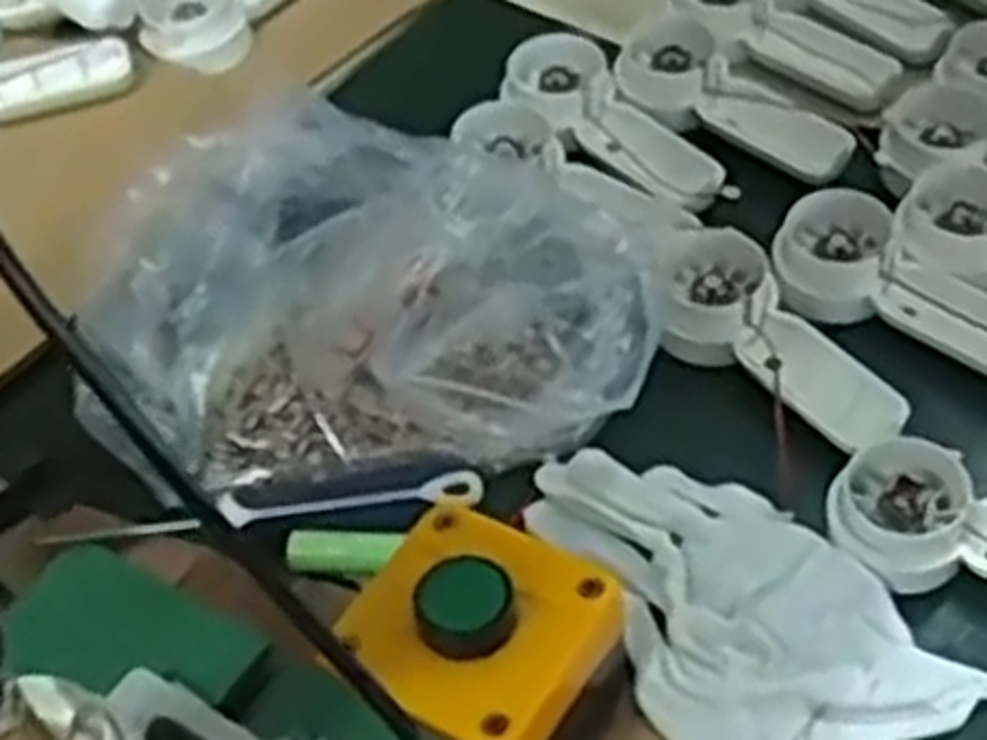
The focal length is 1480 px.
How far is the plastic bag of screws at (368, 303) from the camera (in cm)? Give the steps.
Edge pixels: (79, 311), (658, 311)
Physical size ≈ 20.9 cm
Size in pixels = 658 - 79 = 579 px
Depth = focal length · physical size / size in pixels = 1480 · 20.9 / 579 = 53.4 cm
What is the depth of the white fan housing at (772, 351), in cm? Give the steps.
Edge pixels: (660, 269), (909, 409)
Physical size ≈ 10.4 cm
Size in pixels = √((909 - 660)² + (409 - 269)²) = 286 px
Depth = focal length · physical size / size in pixels = 1480 · 10.4 / 286 = 53.8 cm
